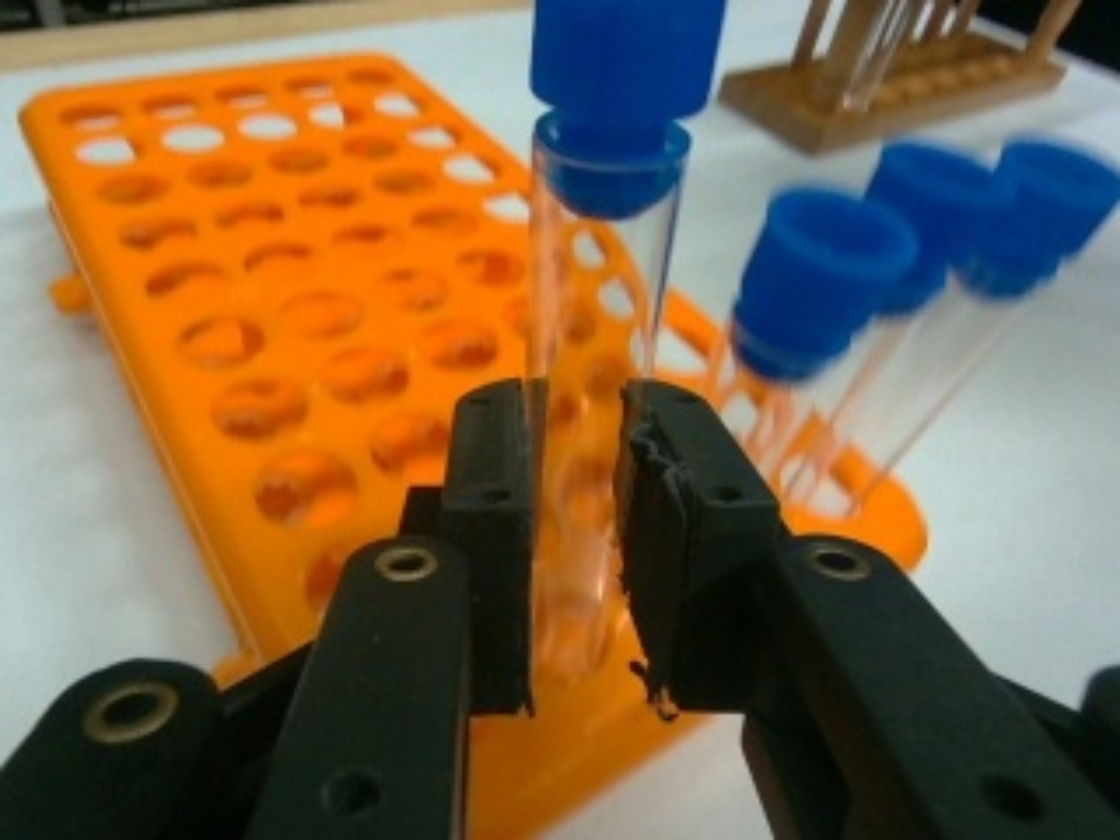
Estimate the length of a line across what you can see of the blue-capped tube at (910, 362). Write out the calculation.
Physical span ≈ 6.9 cm
Endpoints: (800, 501), (1080, 151)
Span in the image = √((1080 - 800)² + (501 - 151)²) = 448 px
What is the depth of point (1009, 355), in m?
0.273
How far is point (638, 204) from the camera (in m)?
0.062
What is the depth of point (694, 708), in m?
0.083
